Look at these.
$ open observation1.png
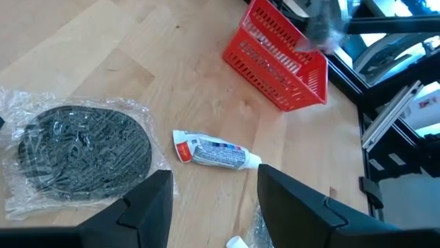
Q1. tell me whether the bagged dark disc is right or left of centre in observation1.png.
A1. left

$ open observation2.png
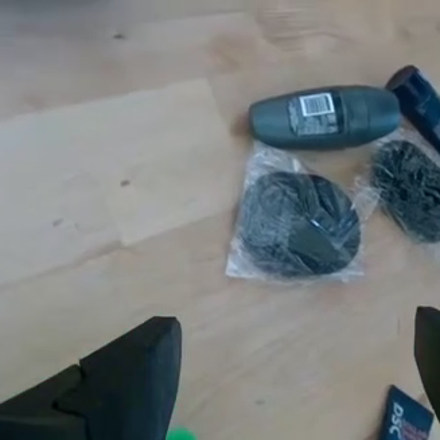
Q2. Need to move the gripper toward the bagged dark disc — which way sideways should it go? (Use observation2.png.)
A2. right

